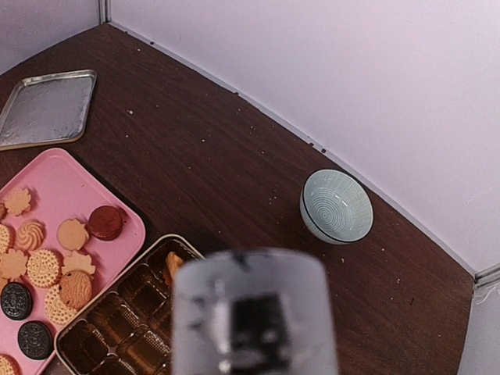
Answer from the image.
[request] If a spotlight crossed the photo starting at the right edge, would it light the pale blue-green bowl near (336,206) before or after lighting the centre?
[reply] before
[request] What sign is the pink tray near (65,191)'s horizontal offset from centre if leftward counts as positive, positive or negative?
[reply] positive
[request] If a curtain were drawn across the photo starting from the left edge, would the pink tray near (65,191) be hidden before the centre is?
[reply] yes
